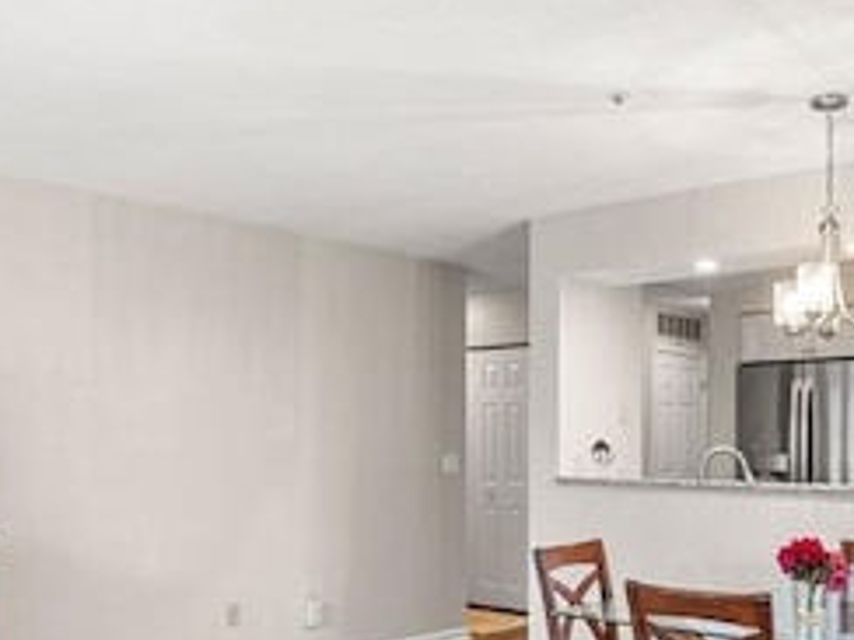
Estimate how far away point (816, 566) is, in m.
3.46
